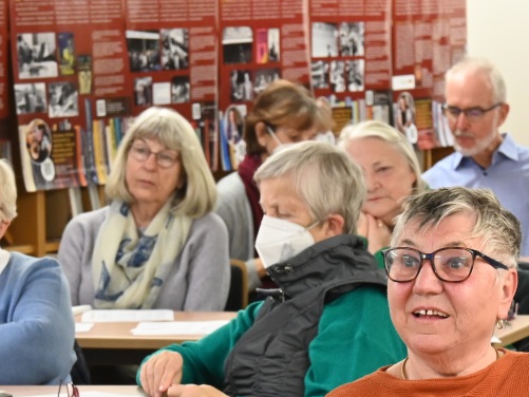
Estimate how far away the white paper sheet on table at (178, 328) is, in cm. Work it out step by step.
Edge pixels: (132, 329), (218, 328)
Actual size: about 25.7 cm
Size in pixels = sqrt((218 - 132)^2 + (329 - 328)^2) = 86 px
Focal length: about 1840 px
Distance from the camera = focal length * actual size / size in pixels = 1840 * 25.7 / 86 = 549.9 cm
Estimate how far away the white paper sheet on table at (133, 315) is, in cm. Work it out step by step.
Edge pixels: (80, 315), (174, 315)
Actual size: about 29.3 cm
Size in pixels = 174 - 80 = 94 px
Distance from the camera = focal length * actual size / size in pixels = 1840 * 29.3 / 94 = 573.5 cm
